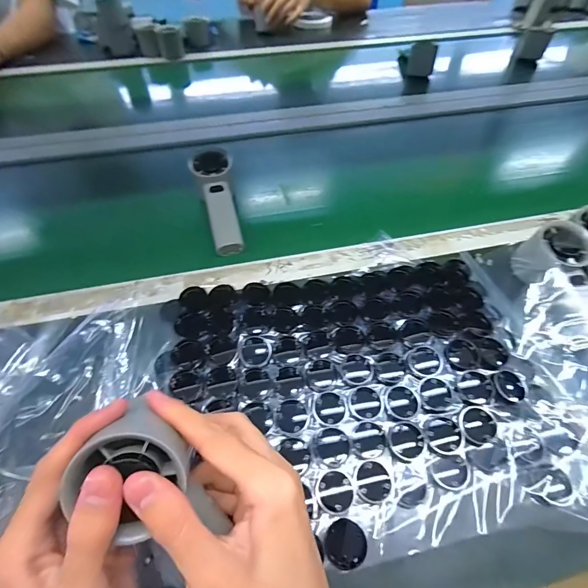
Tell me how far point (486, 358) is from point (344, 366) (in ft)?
0.442

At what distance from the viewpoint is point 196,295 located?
1.215 feet

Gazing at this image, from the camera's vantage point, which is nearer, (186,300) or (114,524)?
(114,524)

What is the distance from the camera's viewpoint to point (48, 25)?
2.910 ft

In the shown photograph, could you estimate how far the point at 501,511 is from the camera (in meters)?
0.268

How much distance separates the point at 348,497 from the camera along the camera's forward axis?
0.269m

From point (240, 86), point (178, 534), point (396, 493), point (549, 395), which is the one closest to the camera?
point (178, 534)

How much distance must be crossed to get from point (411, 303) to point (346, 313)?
0.233 ft

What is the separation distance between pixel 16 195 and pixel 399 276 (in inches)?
35.80

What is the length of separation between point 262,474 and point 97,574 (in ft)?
0.270

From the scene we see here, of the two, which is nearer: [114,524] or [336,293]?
[114,524]

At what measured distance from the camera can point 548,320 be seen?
0.334 metres

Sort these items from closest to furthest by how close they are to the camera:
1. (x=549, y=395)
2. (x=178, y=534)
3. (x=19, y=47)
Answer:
1. (x=178, y=534)
2. (x=549, y=395)
3. (x=19, y=47)

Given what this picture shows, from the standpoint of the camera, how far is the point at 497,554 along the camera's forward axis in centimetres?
25.8

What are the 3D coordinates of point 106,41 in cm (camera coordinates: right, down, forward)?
(-46.3, -62.5, 83.9)

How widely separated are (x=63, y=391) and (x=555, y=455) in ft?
1.352

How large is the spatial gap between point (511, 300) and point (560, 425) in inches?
5.05

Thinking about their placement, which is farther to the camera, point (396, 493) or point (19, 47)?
point (19, 47)

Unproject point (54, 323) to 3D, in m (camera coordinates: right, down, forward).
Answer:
(-0.248, 0.031, 0.352)

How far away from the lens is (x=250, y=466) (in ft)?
0.559

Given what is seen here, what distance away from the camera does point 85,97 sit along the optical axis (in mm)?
1052

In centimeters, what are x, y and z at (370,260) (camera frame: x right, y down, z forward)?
(9.3, -4.1, 41.5)

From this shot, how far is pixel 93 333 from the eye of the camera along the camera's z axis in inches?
12.52
